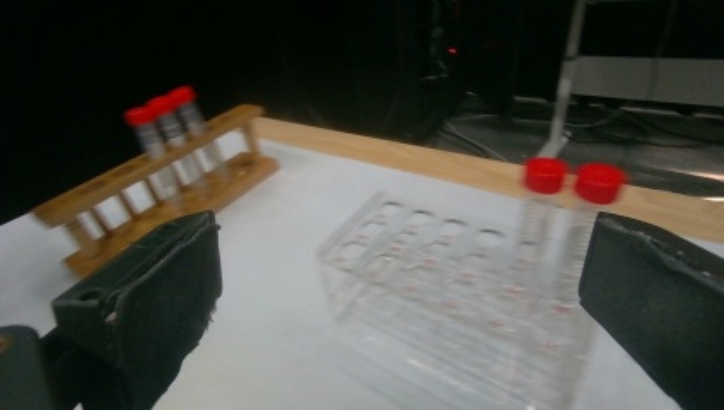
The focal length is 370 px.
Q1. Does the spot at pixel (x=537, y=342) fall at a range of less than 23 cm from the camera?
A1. Yes.

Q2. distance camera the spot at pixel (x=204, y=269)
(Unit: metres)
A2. 0.080 m.

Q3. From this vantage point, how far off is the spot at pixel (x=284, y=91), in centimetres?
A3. 163.2 cm.

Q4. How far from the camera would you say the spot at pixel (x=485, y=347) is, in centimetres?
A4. 24.6 cm.

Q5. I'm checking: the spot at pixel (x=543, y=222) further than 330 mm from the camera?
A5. No.

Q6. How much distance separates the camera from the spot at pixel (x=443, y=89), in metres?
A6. 1.886 m.

